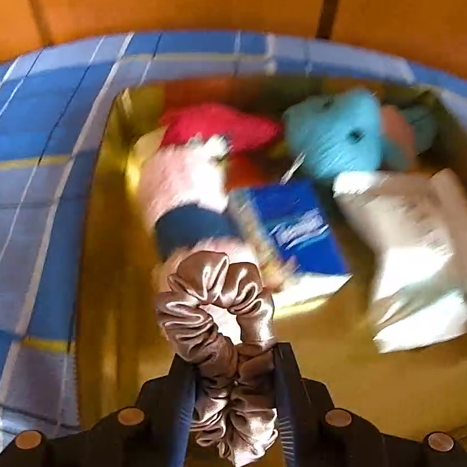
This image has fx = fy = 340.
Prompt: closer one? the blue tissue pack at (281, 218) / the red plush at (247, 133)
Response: The blue tissue pack

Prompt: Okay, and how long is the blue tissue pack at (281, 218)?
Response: 7.5 centimeters

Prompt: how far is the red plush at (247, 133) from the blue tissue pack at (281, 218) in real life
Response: 8.1 centimeters

